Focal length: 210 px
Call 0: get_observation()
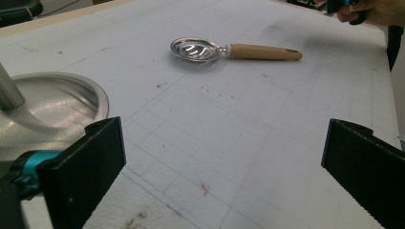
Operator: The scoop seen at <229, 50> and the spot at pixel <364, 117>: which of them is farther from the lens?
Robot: scoop seen at <229, 50>
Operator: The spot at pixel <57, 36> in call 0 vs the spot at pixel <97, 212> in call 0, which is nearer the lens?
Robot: spot at pixel <97, 212> in call 0
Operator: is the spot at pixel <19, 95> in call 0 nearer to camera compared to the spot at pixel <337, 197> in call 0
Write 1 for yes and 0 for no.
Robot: 0
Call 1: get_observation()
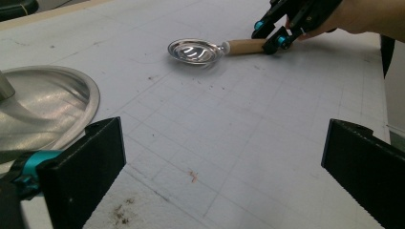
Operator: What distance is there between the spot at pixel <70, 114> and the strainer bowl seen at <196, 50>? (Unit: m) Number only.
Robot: 0.17
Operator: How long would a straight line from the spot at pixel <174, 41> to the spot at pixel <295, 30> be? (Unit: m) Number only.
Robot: 0.17
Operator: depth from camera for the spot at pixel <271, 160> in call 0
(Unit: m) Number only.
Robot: 0.19
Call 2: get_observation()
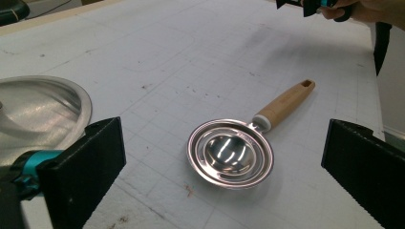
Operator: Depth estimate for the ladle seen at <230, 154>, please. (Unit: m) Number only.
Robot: 0.18
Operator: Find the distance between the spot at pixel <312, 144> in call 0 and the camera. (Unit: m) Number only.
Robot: 0.21
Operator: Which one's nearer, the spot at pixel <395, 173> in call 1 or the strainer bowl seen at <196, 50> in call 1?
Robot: spot at pixel <395, 173> in call 1
